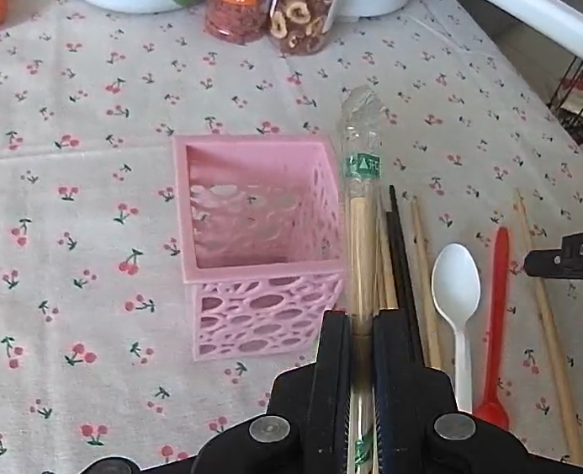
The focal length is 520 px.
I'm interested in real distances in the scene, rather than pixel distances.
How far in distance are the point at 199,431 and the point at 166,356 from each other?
0.046 meters

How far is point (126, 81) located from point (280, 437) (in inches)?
14.36

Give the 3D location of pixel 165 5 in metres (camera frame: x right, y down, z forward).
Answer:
(-0.118, -0.201, 0.418)

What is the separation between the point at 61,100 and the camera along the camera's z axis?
0.357m

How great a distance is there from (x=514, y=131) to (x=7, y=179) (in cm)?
43.5

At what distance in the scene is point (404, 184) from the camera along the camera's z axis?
386 millimetres

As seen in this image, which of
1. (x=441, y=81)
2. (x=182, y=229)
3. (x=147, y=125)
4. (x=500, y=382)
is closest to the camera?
(x=182, y=229)

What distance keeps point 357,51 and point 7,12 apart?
1.121 ft

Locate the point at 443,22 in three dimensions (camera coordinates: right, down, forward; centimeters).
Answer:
(17.1, -24.7, 53.9)

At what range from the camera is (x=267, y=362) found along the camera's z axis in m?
0.287

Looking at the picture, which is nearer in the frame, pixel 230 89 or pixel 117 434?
pixel 117 434

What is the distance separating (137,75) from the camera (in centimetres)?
38.9

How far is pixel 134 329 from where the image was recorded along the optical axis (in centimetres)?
28.1

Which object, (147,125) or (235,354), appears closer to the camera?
(235,354)

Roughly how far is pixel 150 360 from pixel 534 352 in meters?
0.246

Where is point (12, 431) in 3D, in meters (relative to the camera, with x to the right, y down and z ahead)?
(-0.150, 0.104, 0.231)

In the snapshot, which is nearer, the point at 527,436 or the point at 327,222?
the point at 327,222

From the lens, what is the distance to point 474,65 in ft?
1.643

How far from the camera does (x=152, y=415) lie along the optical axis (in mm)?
256

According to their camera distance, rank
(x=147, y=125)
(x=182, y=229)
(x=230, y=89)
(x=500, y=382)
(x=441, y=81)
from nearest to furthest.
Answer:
(x=182, y=229) → (x=500, y=382) → (x=147, y=125) → (x=230, y=89) → (x=441, y=81)

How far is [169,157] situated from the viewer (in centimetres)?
35.2

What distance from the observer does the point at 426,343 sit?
0.310 metres

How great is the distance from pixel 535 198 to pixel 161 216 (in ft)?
0.994
